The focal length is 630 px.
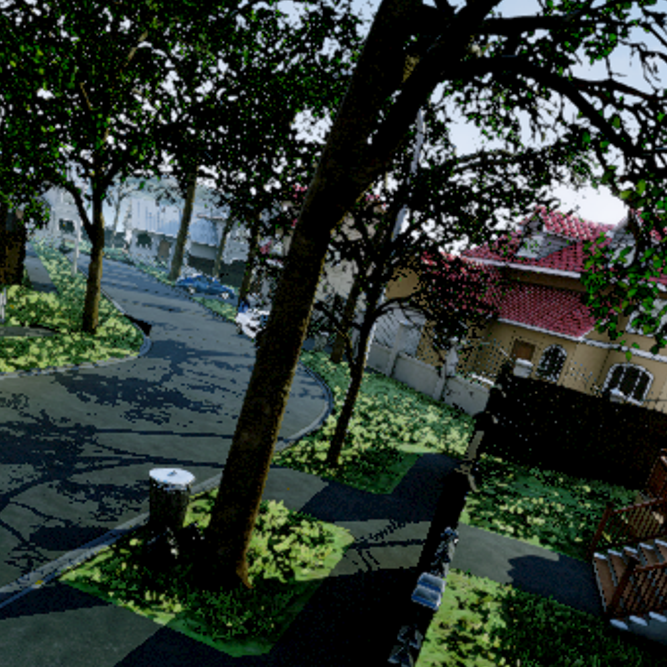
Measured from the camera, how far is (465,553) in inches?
430

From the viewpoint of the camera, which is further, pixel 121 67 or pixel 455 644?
pixel 121 67

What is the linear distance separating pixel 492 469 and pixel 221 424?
730 cm

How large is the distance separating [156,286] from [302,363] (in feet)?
77.3

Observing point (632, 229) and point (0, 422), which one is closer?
point (632, 229)

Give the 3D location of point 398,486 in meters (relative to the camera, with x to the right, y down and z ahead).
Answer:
(1.38, 3.42, 13.75)

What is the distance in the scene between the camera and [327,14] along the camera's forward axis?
28865 millimetres

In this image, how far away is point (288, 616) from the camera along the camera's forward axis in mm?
7401

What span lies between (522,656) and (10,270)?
28.6m

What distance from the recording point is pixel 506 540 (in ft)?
39.5

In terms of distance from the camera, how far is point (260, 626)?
277 inches

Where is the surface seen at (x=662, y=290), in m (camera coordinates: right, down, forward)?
(14.09, -1.49, 30.88)

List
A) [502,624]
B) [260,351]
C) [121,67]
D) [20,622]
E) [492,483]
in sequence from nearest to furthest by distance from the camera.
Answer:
1. [20,622]
2. [260,351]
3. [502,624]
4. [492,483]
5. [121,67]

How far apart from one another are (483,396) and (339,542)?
1562 cm

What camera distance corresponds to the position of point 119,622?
20.9 feet

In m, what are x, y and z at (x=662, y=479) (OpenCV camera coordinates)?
(6.81, 3.20, 14.12)

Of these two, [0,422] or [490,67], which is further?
[0,422]

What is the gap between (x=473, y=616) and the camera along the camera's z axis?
342 inches

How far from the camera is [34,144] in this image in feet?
36.4

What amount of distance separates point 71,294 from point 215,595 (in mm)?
27376

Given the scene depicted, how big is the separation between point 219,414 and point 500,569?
8419mm

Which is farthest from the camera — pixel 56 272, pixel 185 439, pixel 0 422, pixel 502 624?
pixel 56 272

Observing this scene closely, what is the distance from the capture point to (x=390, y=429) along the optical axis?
19.3 metres
